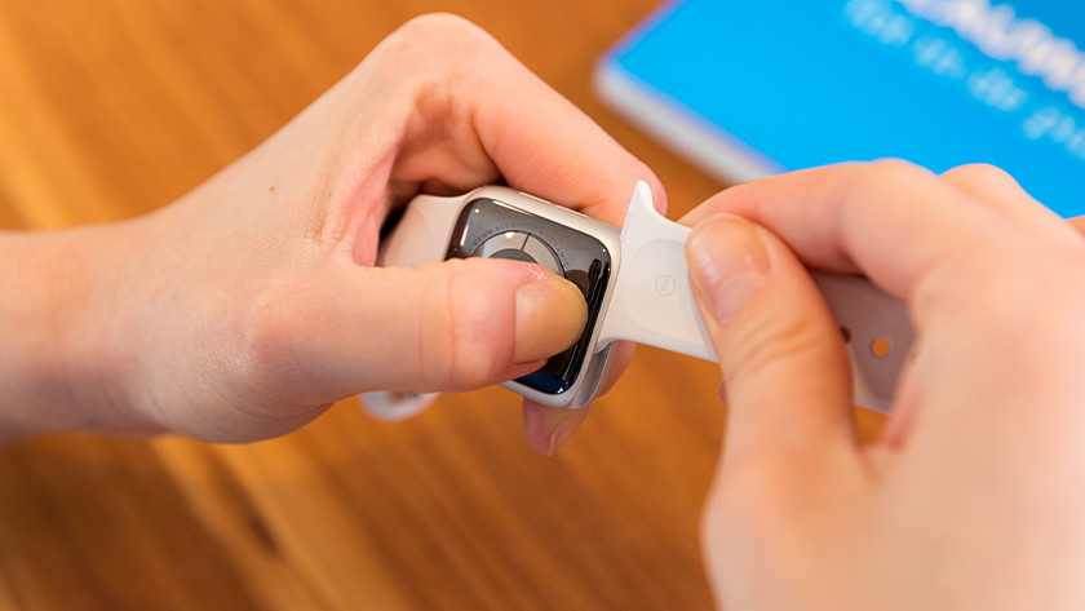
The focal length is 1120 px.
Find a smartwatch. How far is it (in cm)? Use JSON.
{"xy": [619, 291], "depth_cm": 22.0}
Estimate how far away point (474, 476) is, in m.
0.281
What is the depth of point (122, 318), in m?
0.251
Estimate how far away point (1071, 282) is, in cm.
15.2
